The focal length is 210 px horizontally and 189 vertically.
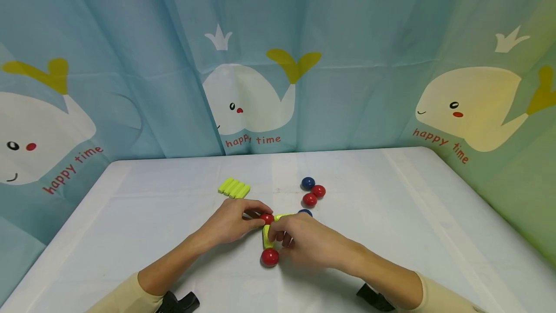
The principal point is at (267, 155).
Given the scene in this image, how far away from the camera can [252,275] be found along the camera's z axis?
38.7cm

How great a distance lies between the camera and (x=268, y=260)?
1.275 ft

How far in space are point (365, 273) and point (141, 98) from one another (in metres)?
0.587

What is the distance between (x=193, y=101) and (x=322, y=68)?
0.312 metres

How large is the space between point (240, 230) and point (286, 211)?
0.497 ft

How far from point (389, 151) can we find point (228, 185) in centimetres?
52.6

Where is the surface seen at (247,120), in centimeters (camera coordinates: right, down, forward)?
(-5.6, -11.0, 57.8)

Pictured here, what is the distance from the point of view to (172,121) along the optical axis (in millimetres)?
549

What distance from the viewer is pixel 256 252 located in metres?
0.421

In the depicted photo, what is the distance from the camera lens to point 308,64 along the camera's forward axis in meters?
0.451

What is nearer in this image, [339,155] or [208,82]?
[208,82]

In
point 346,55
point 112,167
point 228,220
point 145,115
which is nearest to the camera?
point 228,220

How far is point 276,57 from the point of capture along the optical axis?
44.7 cm

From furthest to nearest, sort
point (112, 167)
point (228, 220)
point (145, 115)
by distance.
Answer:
point (112, 167) > point (145, 115) > point (228, 220)

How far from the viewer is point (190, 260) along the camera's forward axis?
1.057 feet

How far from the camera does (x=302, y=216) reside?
1.103ft

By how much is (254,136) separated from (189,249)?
1.243 feet

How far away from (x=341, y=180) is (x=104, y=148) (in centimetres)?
69.3

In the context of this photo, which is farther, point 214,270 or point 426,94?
point 426,94

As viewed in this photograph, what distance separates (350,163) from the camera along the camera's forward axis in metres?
0.619

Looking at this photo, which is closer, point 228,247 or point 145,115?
point 228,247

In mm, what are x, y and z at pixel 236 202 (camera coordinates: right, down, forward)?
(-59, 97, 391)

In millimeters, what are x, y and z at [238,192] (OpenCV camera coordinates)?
(-72, 102, 520)
